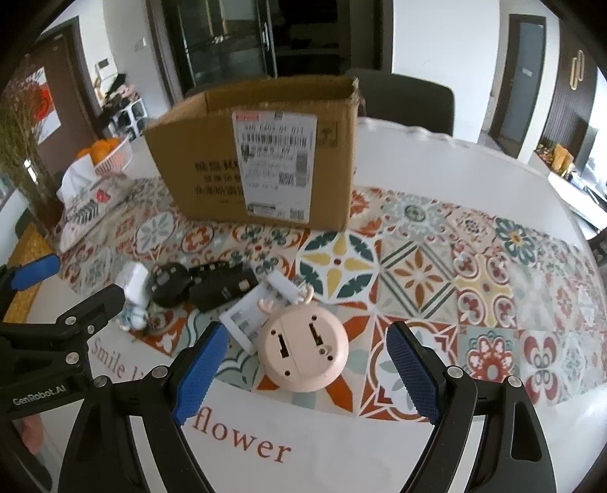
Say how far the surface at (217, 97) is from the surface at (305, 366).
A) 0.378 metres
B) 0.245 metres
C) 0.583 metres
A)
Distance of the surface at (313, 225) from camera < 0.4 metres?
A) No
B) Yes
B)
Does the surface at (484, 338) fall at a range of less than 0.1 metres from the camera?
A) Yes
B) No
B)
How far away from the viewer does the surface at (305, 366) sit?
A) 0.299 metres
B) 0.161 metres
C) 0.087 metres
B)
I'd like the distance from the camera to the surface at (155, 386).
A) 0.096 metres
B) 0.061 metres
B)
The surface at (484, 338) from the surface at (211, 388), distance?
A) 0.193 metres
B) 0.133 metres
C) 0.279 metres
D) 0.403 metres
C)
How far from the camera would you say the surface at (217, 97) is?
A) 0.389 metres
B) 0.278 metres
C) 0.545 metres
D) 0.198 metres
B)
